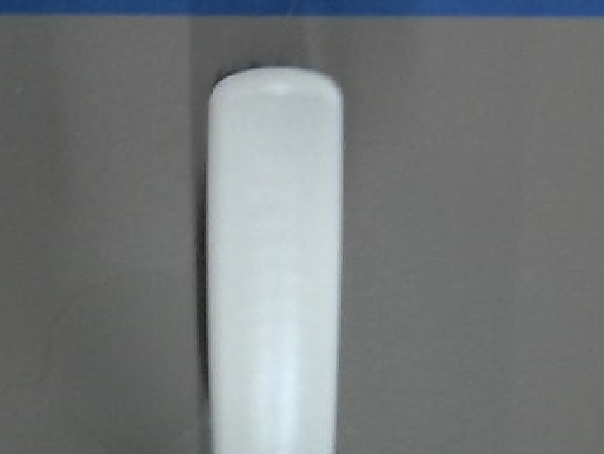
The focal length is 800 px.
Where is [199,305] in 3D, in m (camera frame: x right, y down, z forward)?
(-0.037, 0.029, 0.290)

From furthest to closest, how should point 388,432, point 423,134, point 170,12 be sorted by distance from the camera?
point 388,432 > point 423,134 > point 170,12

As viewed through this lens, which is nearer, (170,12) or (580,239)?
(170,12)

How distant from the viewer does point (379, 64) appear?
28.2cm

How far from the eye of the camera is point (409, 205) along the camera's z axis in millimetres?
294

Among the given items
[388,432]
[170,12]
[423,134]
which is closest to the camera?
[170,12]

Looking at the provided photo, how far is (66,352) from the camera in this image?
286 millimetres

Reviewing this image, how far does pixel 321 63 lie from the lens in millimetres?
279

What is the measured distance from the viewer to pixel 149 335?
289 millimetres

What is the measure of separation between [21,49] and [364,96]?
0.389 ft

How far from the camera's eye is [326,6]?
27.6cm

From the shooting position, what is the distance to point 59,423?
0.290 m

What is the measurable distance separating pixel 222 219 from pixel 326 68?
0.071 m

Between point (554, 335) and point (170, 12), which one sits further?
point (554, 335)

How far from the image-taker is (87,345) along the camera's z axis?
0.286 m

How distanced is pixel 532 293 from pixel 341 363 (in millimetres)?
76

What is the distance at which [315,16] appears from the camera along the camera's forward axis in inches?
10.85

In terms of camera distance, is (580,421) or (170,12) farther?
(580,421)

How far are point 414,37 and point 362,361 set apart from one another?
11.9 centimetres

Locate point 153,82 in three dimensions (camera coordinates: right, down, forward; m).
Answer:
(-0.051, -0.050, 0.272)

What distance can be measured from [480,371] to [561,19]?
0.431 feet

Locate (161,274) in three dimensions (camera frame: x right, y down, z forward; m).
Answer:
(-0.051, 0.017, 0.285)

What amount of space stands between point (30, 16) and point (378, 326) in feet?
0.541
